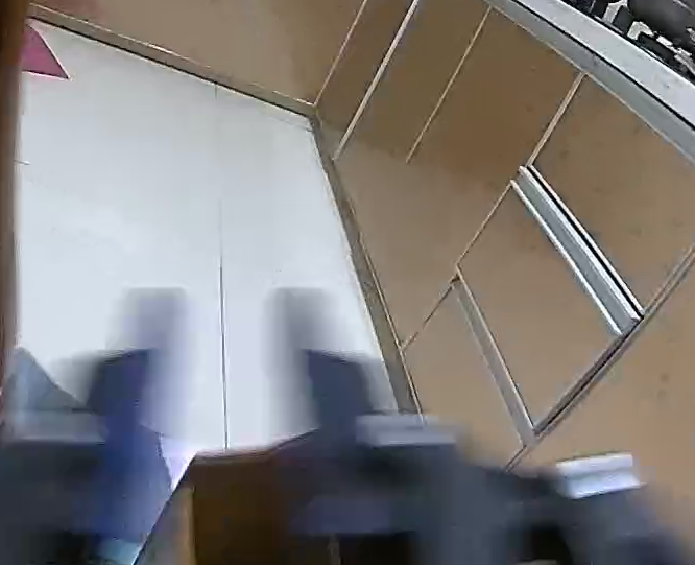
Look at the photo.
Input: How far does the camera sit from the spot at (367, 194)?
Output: Somewhere near 1.62 m.
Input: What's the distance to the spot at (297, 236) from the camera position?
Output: The camera is 1.64 m from the spot at (297, 236).
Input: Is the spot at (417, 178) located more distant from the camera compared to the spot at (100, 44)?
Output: no
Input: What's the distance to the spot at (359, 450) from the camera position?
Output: Approximately 0.08 m.
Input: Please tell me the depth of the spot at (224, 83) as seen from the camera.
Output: 2.05 m.
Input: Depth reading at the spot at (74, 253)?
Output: Approximately 1.19 m.
